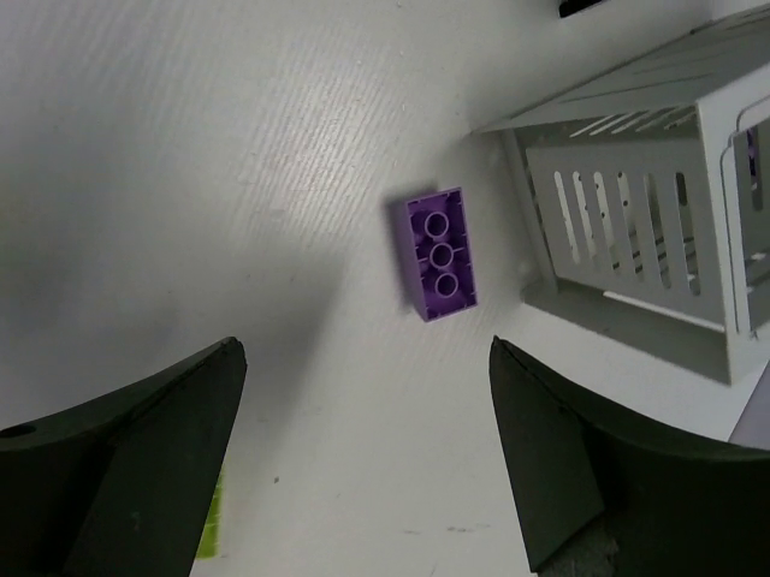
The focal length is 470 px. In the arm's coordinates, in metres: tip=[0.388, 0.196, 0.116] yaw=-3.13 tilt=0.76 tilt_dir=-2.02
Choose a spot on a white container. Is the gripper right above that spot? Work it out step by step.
White container: at (638, 194)
Going straight down, the gripper lands at: (297, 287)
Error right in the picture ≈ 0.115 m
Error up in the picture ≈ 0.049 m
Picture right, in the arm's axes = (cos(yaw), sin(yaw)) = (cos(-3.13), sin(-3.13)) = (-1.000, -0.012)
Picture up, in the arm's axes = (-sin(yaw), cos(yaw)) = (0.012, -1.000)
Move = error right * picture right + error up * picture up = 0.115 * (-1.000, -0.012) + 0.049 * (0.012, -1.000) = (-0.114, -0.050) m
New position = tip + move = (0.388, 0.196) + (-0.114, -0.050) = (0.274, 0.146) m
Length of the move = sqrt((-0.114)^2 + (-0.050)^2) = 0.124 m
Lined up (within 0.02 m)? 0.124 >= 0.02, so no
